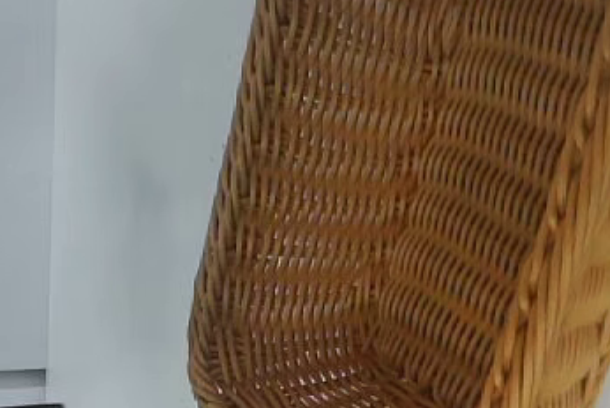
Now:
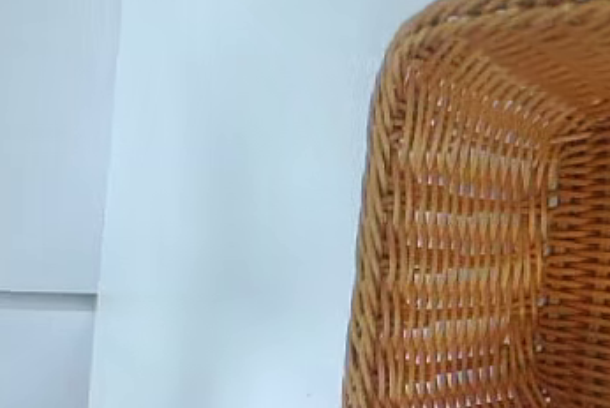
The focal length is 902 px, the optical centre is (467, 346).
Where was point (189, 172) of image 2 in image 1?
[126, 239]
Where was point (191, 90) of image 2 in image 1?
[123, 158]
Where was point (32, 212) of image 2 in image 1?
out of view
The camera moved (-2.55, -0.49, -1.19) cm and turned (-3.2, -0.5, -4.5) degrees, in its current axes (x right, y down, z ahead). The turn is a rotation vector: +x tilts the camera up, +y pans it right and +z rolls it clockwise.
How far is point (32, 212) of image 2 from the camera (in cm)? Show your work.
In image 1: out of view, so can't triangulate
Depth ≈ 72.4 cm
